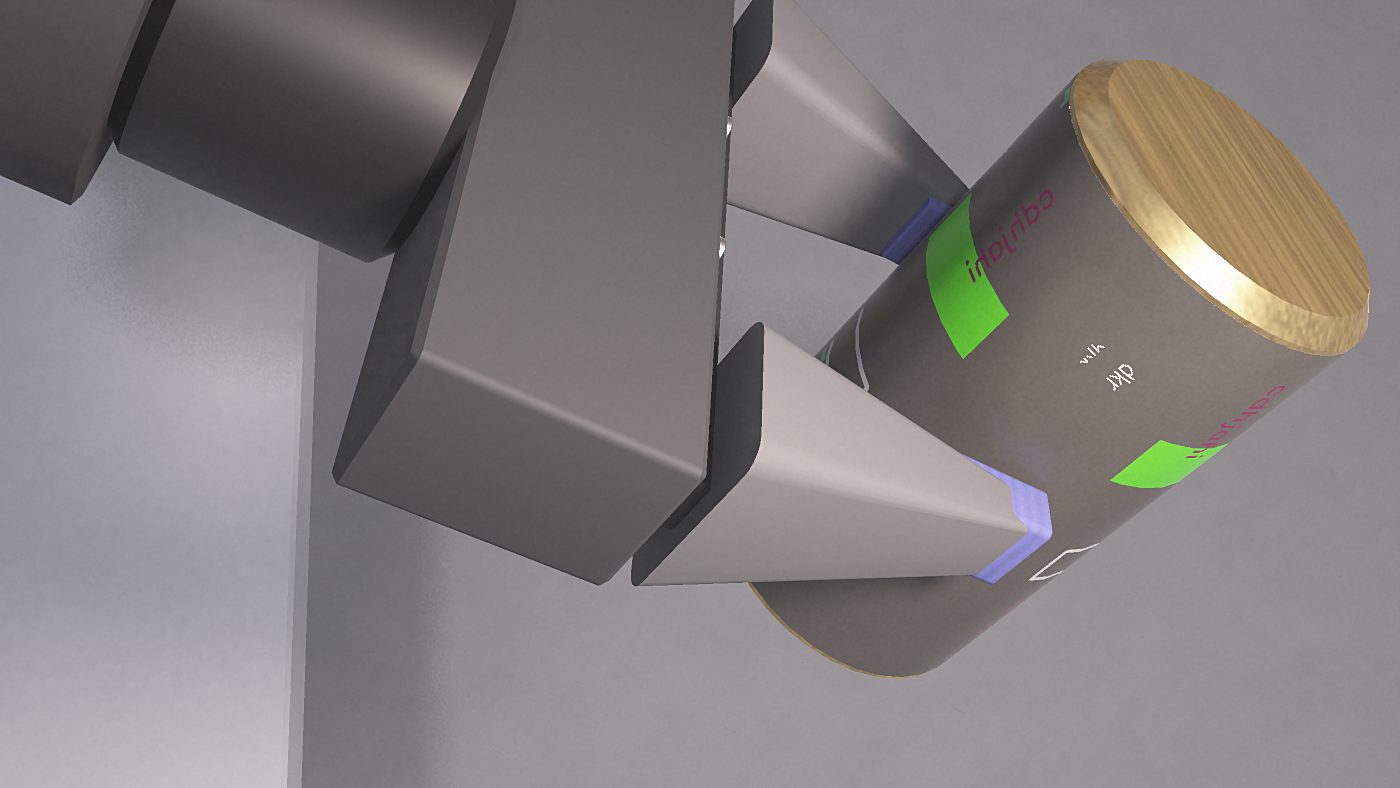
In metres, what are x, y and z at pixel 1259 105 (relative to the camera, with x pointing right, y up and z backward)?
(0.593, 0.306, -1.615)

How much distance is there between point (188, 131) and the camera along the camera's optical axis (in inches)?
8.97

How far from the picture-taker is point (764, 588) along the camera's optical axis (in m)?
0.308

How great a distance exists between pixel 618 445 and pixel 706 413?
1.8 centimetres

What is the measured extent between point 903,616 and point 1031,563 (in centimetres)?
2.8

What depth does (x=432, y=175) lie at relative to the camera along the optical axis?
0.234 metres

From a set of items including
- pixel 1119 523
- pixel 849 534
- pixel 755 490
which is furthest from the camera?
pixel 1119 523

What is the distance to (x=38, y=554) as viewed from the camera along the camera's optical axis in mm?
619

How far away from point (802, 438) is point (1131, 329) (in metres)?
0.060

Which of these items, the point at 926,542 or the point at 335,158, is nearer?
the point at 335,158

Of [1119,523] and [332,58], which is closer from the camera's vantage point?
[332,58]

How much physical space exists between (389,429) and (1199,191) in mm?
135

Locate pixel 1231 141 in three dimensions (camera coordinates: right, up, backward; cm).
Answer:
(9.4, 4.5, -26.9)

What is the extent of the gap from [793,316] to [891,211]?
1.156 m

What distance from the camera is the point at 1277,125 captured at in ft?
5.254

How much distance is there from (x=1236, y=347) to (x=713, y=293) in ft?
0.274

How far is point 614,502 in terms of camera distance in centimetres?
21.9

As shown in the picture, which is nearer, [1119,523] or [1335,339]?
[1335,339]

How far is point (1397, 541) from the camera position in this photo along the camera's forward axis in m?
1.362

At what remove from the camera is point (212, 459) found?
64.2 cm

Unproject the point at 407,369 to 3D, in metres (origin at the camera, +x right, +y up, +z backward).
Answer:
(-0.039, 0.003, -0.202)

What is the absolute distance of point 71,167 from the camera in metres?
0.221

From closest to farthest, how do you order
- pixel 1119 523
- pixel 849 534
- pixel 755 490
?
1. pixel 755 490
2. pixel 849 534
3. pixel 1119 523
